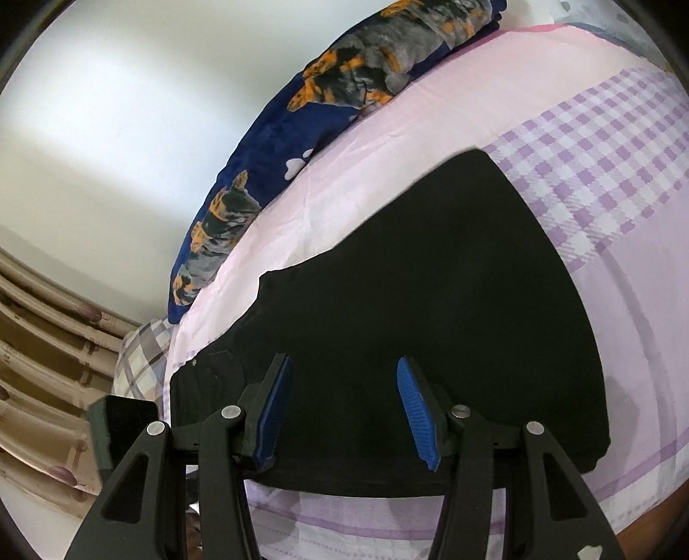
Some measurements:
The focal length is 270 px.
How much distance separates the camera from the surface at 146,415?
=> 182 mm.
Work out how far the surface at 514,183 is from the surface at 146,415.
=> 375 mm.
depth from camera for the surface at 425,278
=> 169 mm.
